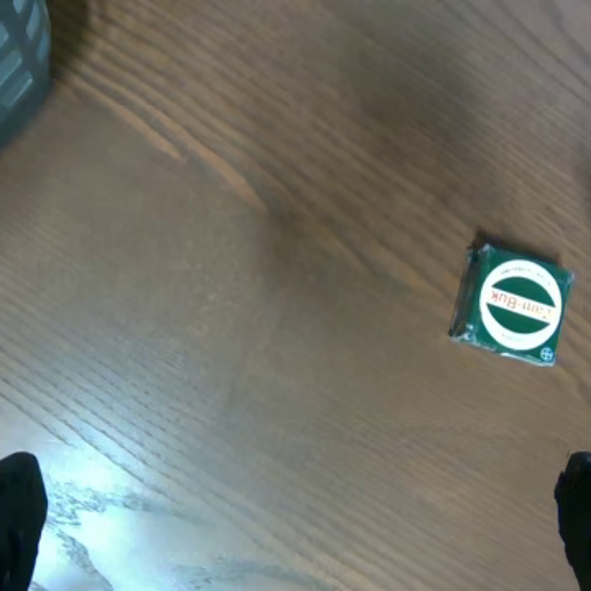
Prompt: Check whether the green packet measures more than 16 centimetres from side to side. Return a boolean.
Response: False

